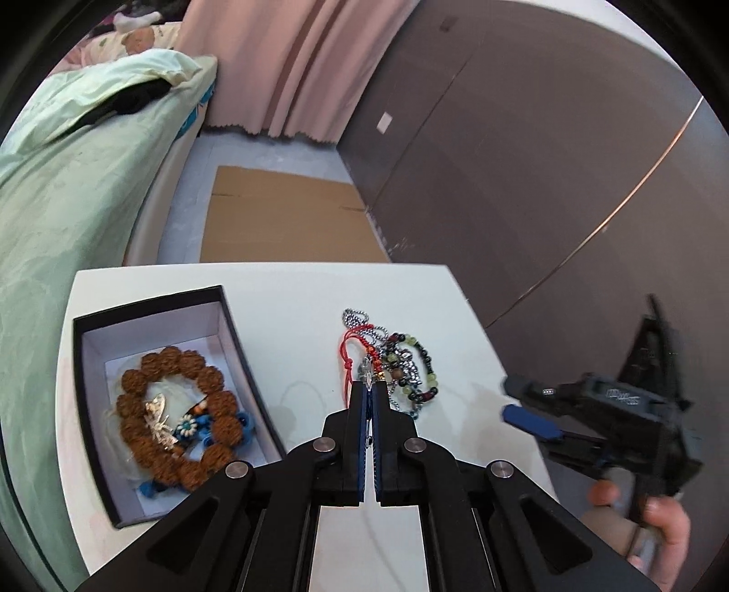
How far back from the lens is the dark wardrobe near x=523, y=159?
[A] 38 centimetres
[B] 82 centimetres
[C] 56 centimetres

C

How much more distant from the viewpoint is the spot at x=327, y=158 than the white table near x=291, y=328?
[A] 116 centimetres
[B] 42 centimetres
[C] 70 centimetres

A

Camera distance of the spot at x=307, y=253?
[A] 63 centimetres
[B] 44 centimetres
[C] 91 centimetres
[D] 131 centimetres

C

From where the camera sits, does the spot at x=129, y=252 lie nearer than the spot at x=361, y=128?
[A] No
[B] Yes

B

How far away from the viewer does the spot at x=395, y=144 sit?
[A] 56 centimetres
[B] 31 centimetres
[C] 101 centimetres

C

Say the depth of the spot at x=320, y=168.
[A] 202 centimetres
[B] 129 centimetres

B

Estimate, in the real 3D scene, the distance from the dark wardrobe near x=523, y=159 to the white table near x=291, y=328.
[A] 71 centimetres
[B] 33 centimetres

A

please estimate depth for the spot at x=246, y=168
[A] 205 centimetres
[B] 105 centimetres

B

